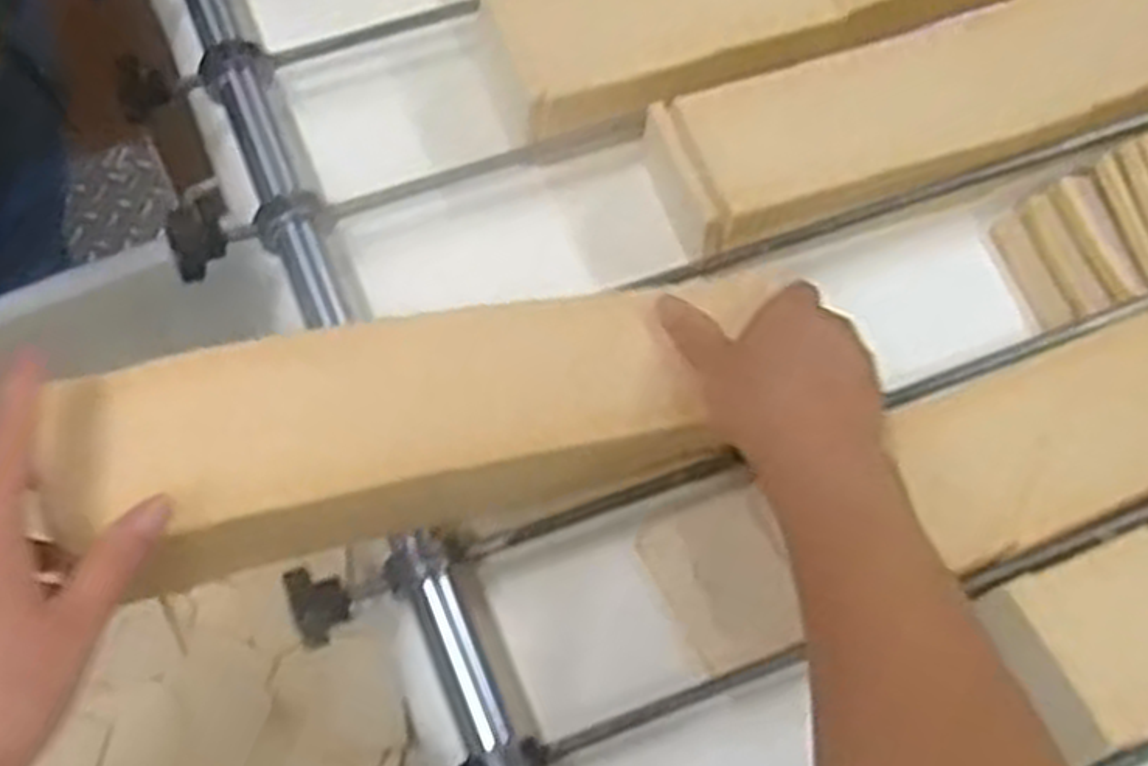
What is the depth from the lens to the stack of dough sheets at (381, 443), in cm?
50.9
